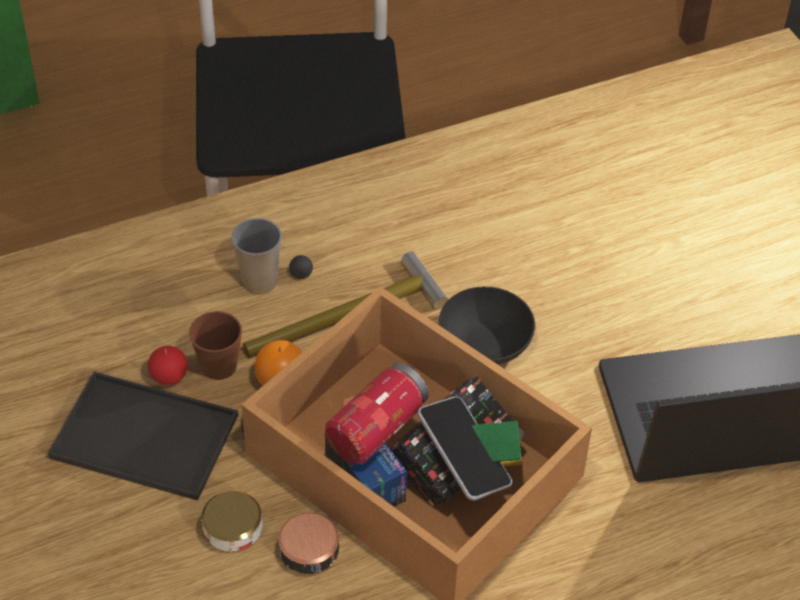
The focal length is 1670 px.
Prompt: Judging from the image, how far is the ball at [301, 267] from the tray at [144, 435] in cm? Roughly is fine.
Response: Somewhere around 38 centimeters.

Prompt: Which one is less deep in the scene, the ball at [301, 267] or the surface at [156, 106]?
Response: The ball at [301, 267] is the nearer one.

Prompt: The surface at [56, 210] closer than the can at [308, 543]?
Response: No

